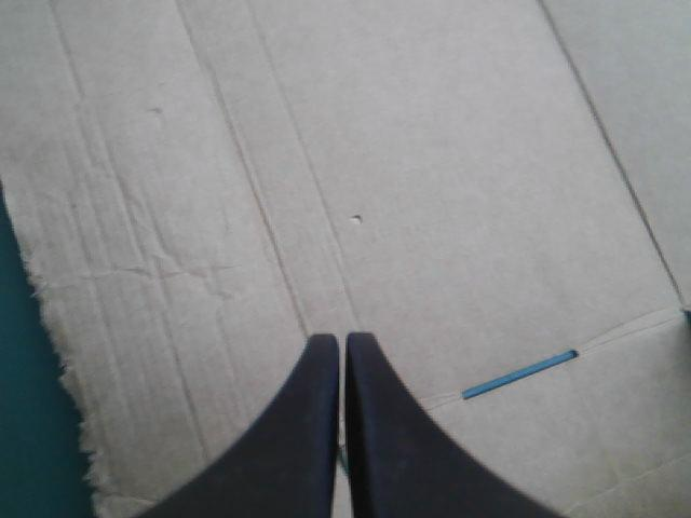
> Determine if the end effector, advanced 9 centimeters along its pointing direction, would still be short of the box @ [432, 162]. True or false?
True
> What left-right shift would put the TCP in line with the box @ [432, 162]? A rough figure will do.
5 centimeters to the right
